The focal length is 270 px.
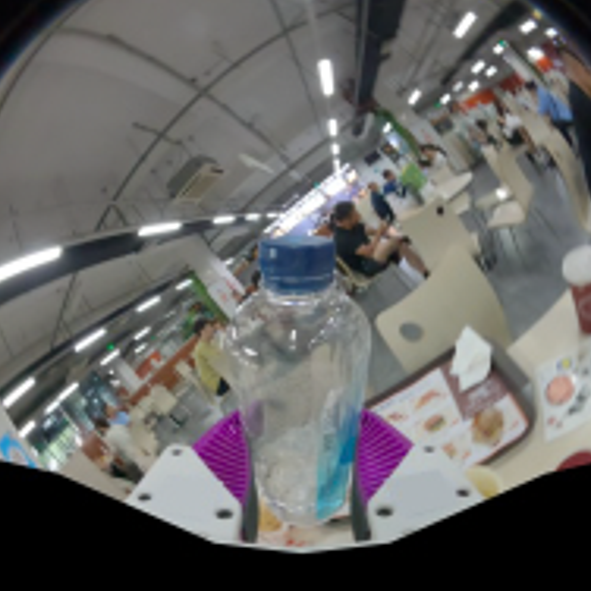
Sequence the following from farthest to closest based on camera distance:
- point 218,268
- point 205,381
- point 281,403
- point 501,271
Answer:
point 218,268 > point 205,381 > point 501,271 > point 281,403

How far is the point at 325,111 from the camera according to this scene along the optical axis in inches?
212.15

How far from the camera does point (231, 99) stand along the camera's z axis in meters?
3.144

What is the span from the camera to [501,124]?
2578 mm

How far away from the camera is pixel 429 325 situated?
0.627m

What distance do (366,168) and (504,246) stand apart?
596.2 centimetres

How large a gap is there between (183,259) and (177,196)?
3.700 metres

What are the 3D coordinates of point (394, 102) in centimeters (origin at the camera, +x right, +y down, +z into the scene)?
(237.8, -478.8, 514.6)

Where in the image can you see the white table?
(539,347)

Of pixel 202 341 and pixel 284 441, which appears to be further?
pixel 202 341

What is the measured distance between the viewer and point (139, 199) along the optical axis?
3794 millimetres

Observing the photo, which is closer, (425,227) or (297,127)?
(425,227)

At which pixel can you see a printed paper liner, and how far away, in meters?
(460,413), 0.367 meters

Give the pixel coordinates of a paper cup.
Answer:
(583, 281)

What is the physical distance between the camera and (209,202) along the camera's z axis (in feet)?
19.613

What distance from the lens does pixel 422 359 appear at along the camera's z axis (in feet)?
2.029

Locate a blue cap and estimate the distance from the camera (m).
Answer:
(297,262), 0.087 m

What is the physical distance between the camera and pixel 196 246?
7193mm

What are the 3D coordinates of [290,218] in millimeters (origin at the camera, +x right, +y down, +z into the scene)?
(-143, -2187, 7592)

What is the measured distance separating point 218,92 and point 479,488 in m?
4.170

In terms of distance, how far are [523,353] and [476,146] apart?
21.428ft

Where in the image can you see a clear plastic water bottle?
(293, 388)
